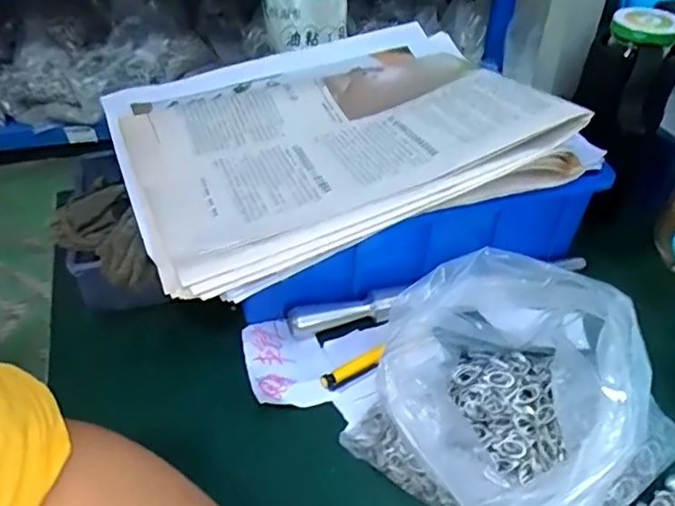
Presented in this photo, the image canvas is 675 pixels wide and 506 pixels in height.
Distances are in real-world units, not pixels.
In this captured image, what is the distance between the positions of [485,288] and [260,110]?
21.7 cm

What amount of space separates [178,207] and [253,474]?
6.70 inches

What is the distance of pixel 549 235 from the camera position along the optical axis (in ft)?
1.49

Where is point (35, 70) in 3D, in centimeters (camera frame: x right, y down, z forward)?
(-103.1, -62.3, 202.2)

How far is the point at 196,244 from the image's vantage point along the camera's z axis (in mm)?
353

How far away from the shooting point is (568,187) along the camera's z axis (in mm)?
427

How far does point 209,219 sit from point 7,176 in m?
2.23

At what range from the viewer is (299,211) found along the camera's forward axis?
0.36 metres

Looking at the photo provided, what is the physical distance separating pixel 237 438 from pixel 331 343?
0.309ft

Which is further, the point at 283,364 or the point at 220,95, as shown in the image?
the point at 220,95

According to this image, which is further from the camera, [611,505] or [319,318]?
[319,318]

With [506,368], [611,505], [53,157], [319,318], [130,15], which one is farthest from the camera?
[53,157]

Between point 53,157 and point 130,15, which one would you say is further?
point 53,157

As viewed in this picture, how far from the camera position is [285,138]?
430mm

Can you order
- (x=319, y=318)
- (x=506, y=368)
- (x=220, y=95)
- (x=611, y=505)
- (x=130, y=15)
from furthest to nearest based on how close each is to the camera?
(x=130, y=15) > (x=220, y=95) > (x=319, y=318) > (x=506, y=368) > (x=611, y=505)

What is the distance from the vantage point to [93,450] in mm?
279

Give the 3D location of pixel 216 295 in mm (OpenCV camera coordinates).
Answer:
(-67, 23, 329)

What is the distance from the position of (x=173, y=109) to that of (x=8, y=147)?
2.13 metres

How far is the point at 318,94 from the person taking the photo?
461 millimetres

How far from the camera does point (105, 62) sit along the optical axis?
2.00 metres

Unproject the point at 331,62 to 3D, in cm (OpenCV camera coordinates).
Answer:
(-0.6, -16.6, 51.8)

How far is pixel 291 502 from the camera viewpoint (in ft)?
1.11

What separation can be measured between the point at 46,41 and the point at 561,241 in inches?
77.37
